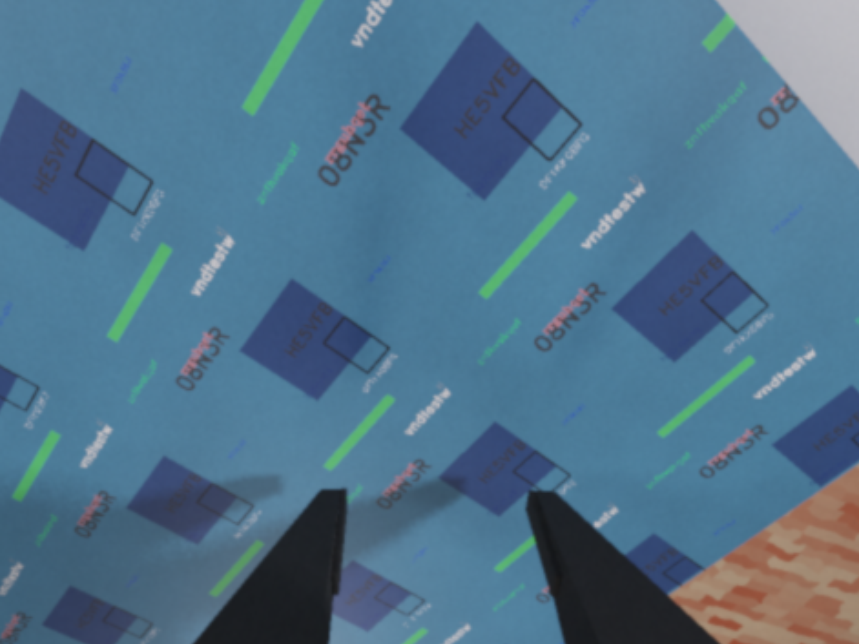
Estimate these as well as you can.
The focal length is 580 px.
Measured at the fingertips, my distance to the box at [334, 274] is 0.047 m.
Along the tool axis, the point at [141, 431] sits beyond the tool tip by 0.013 m.
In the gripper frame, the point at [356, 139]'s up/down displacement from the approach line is 0.064 m up.
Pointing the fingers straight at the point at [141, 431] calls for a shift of 0.062 m left and 0.007 m up.
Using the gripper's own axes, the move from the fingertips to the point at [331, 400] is 0.021 m left, 0.015 m up and 0.013 m forward.
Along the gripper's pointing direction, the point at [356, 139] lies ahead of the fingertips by 0.014 m.
